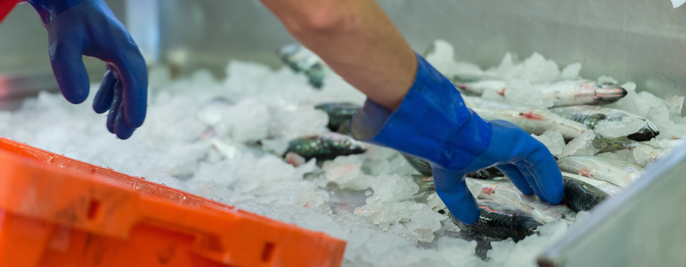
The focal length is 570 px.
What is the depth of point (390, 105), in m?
0.57
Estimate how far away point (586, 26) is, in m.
0.98
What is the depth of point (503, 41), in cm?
118.6
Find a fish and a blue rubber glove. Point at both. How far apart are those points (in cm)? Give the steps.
Fish: pixel (556, 90), depth: about 93.5 cm
Blue rubber glove: pixel (457, 143), depth: about 59.6 cm
Gap across the image: about 24.6 cm
Depth gap = 93.5 - 59.6 = 33.9 cm
Total distance = sqrt(gap across the image^2 + depth gap^2) = sqrt(24.6^2 + 33.9^2) = 41.9 cm
